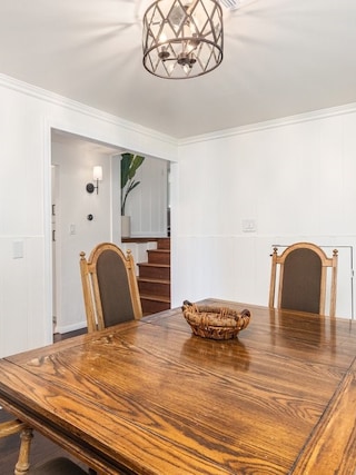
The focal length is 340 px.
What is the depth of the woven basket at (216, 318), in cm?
144.8
